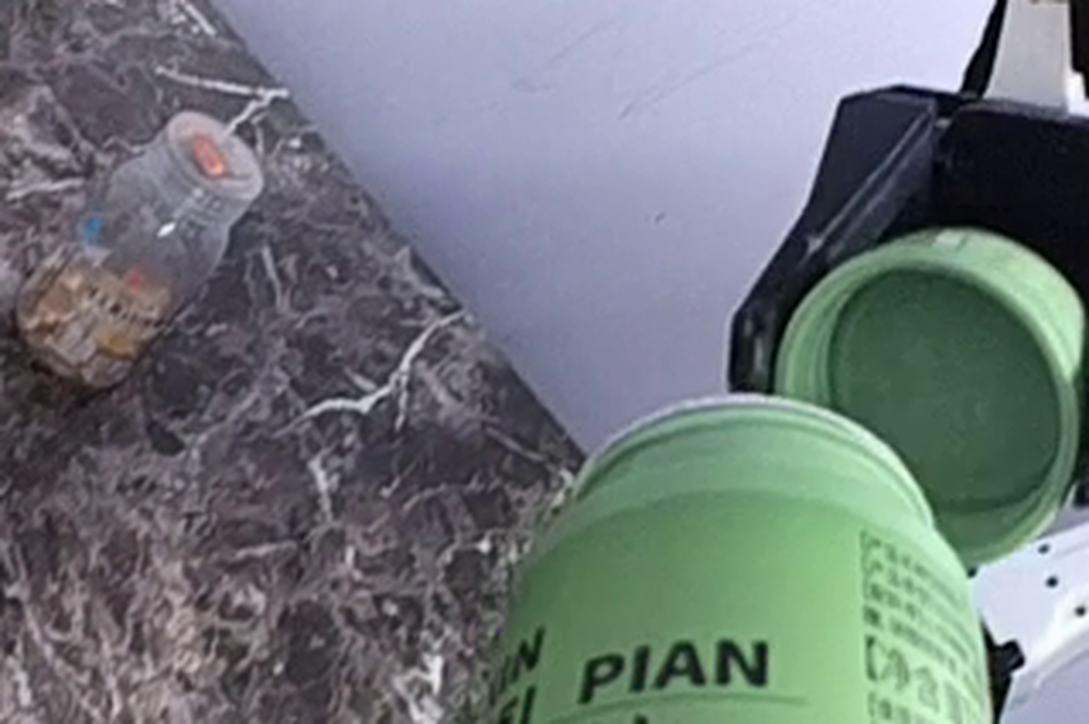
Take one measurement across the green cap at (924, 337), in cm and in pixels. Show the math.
True span ≈ 4.5 cm
Opposite edges: (844, 264), (1074, 473)
Span in the image = sqrt((1074 - 844)^2 + (473 - 264)^2) = 311 px
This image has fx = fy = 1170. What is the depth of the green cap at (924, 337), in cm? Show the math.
Distance from the camera = focal length * true span / span in the image = 1170 * 4.5 / 311 = 16.9 cm
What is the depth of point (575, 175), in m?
0.71
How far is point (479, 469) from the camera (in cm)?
56.7
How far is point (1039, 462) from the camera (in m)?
0.16
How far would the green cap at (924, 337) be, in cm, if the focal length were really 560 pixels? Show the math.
Distance from the camera = focal length * true span / span in the image = 560 * 4.5 / 311 = 8.1 cm
